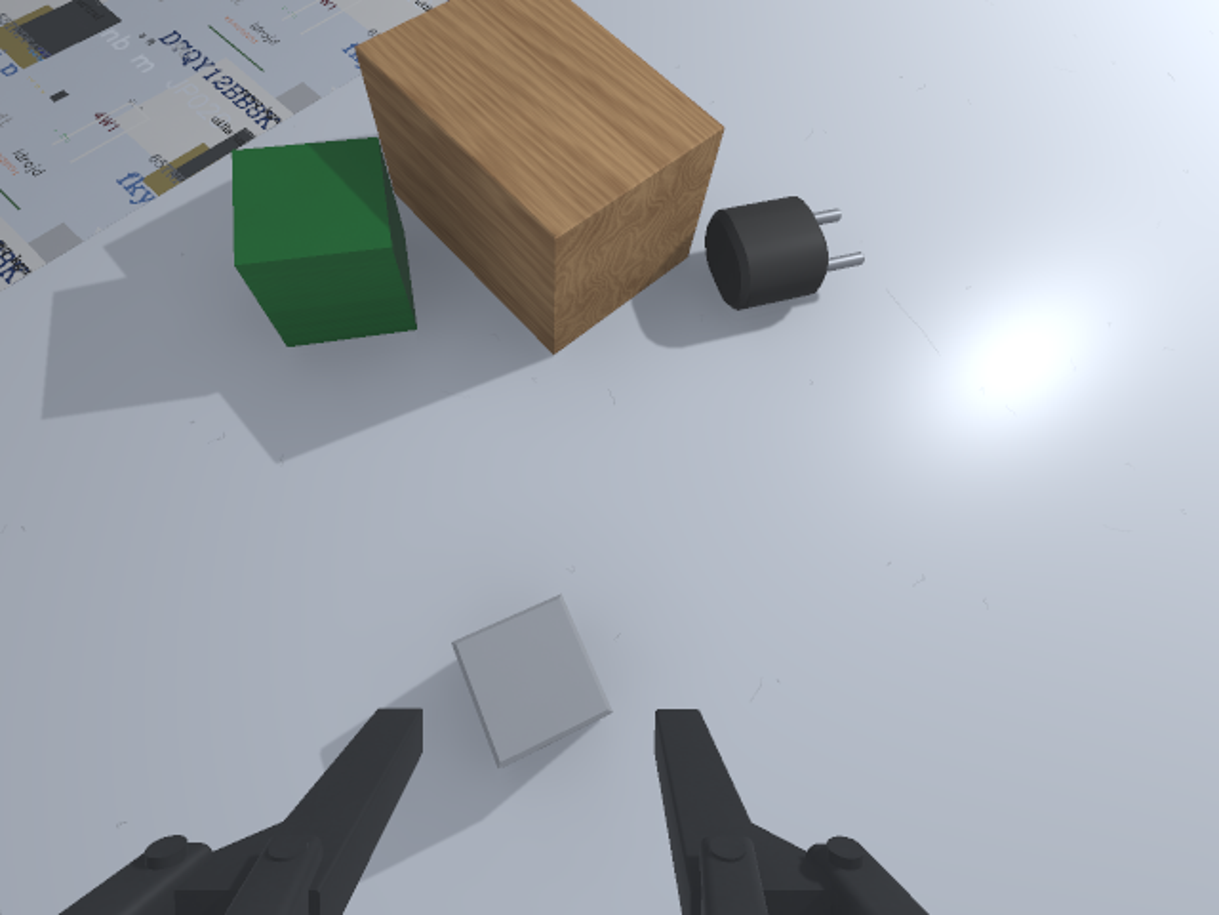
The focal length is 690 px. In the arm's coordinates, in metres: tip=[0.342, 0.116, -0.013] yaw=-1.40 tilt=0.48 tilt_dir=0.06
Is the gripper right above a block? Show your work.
Block: pixel (530, 679)
Where the gripper would land: (540, 734)
Offset right in the picture ≈ -0.003 m
Offset up in the picture ≈ 0.012 m
Picture right, in the arm's axes = (cos(yaw), sin(yaw)) = (cos(-1.40), sin(-1.40)) = (0.170, -0.985)
Picture up, in the arm's axes = (-sin(yaw), cos(yaw)) = (0.985, 0.170)
Move = offset right · picture right + offset up · picture up = -0.003 · (0.170, -0.985) + 0.012 · (0.985, 0.170) = (0.011, 0.005) m
Target = tip + move = (0.342, 0.116) + (0.011, 0.005) = (0.353, 0.121) m
Distance to move = √(0.011² + 0.005²) = 0.012 m
Lined up (within 0.02 m)? 0.012 < 0.02, so yes
